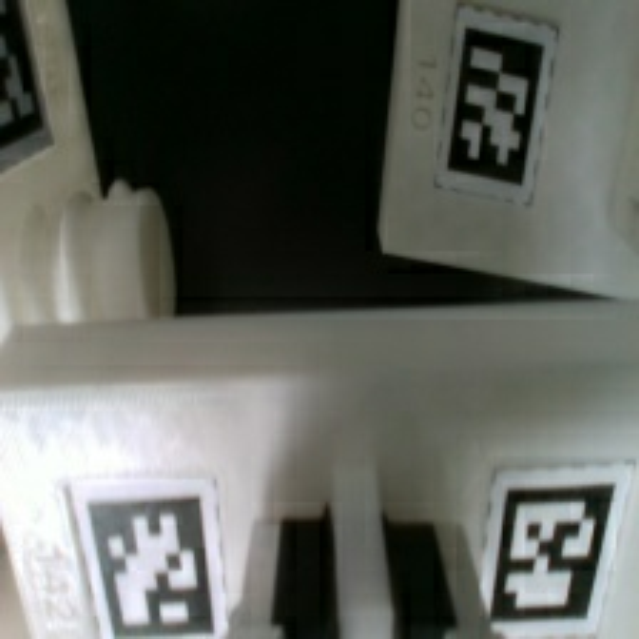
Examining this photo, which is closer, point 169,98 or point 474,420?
point 474,420

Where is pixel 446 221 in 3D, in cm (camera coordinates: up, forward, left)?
(1.4, 12.0, -3.3)

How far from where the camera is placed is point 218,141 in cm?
12.7

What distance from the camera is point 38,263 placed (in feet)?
0.308

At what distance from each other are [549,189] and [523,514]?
0.061 m

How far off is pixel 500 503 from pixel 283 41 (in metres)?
0.085

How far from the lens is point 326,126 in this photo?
0.416 ft

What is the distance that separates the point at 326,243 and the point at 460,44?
47 millimetres

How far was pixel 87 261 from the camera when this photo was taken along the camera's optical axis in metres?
0.094

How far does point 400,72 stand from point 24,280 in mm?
89

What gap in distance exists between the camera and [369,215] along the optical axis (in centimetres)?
13.2

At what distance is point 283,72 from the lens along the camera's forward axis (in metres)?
0.124

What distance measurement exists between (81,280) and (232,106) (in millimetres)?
49

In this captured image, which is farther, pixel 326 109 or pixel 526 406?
pixel 326 109

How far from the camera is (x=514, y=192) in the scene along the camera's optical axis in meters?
0.118

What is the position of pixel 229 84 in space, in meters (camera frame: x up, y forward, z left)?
(0.036, 0.124, 0.026)

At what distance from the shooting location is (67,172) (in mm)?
114

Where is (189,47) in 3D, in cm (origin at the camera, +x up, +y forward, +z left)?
(4.1, 12.2, 3.6)

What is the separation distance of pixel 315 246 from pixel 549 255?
6.5cm

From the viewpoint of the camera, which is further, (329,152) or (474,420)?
(329,152)

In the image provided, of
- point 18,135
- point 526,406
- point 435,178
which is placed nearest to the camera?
point 526,406

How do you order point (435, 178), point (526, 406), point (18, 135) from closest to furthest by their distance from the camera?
point (526, 406) < point (18, 135) < point (435, 178)

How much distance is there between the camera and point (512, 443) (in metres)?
0.074
